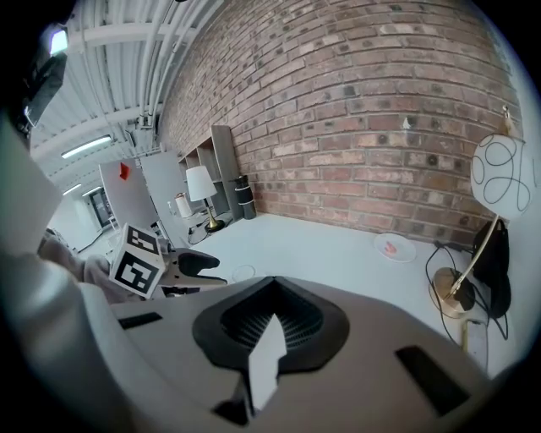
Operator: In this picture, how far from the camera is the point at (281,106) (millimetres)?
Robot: 455 mm
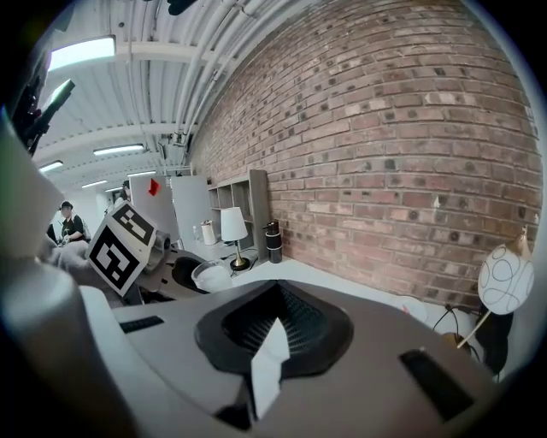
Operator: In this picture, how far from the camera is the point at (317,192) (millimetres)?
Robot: 597 mm
